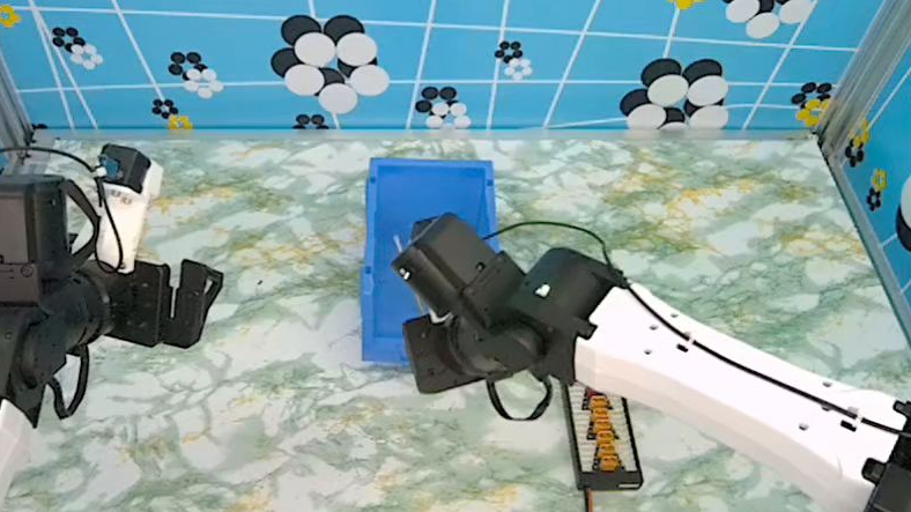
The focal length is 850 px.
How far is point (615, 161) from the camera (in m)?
1.19
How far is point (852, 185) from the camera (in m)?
1.22
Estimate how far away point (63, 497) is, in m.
0.89
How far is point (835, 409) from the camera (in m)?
0.47
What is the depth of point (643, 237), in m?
1.11
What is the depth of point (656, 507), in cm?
89.0
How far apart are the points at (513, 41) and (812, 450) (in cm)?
77.3
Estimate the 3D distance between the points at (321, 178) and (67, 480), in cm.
49.9
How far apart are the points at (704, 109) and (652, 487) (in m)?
0.59
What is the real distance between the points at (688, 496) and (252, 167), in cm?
68.6
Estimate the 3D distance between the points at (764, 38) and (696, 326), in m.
0.74
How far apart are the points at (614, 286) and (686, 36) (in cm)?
68.1
